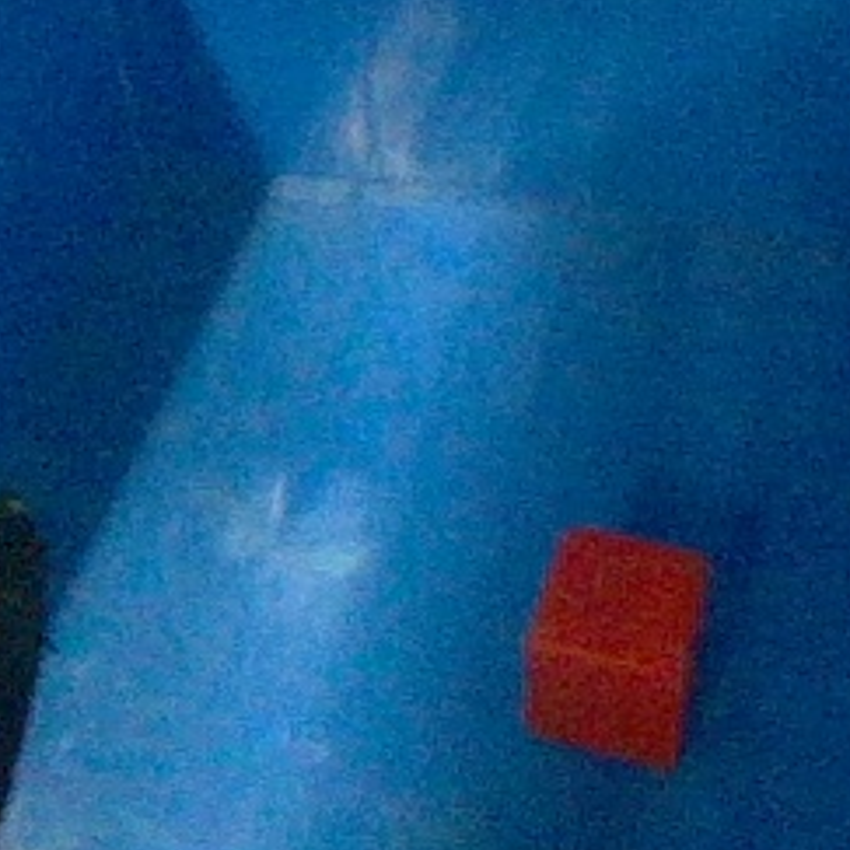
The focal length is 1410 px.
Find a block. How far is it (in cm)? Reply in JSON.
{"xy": [617, 648], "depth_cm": 30.1}
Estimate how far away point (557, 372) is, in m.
0.426
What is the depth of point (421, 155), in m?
0.478
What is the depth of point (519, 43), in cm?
44.4
